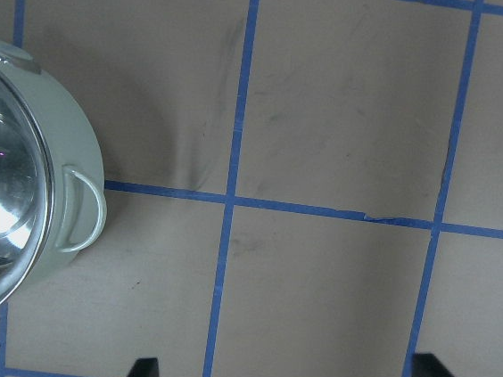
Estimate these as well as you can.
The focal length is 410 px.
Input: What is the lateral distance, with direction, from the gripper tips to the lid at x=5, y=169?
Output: left by 26.0 cm
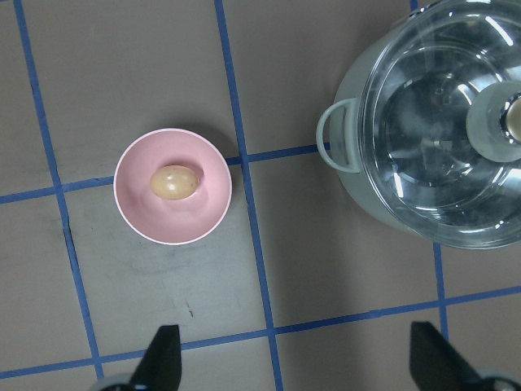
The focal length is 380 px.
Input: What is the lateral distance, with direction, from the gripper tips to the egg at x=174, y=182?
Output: left by 11.5 cm
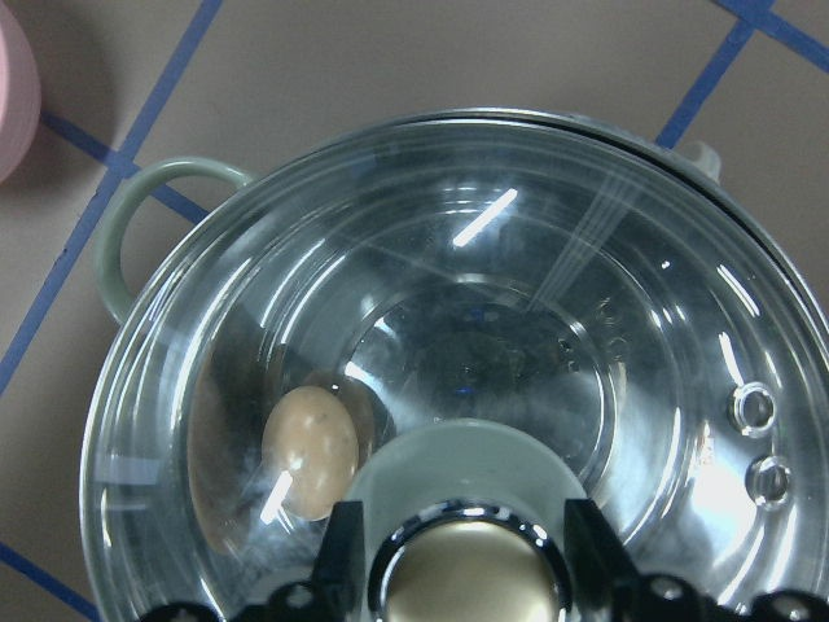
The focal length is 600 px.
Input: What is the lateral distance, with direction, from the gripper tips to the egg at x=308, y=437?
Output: left by 5.8 cm
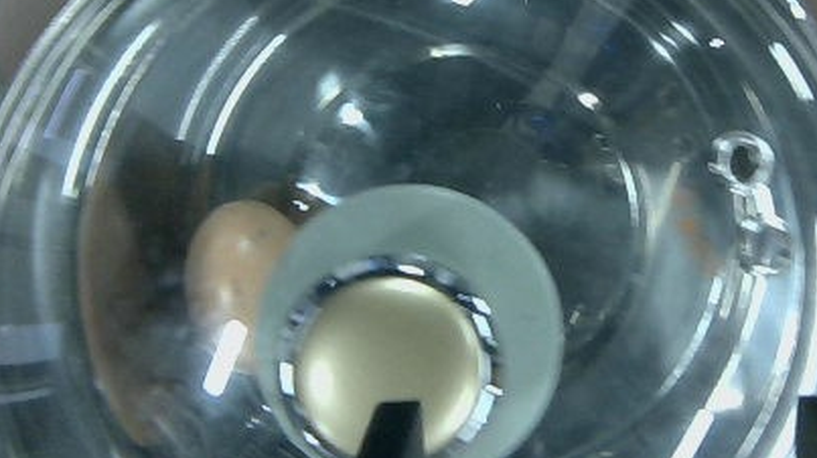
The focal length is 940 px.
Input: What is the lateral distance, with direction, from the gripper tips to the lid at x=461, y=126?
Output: left by 3.9 cm
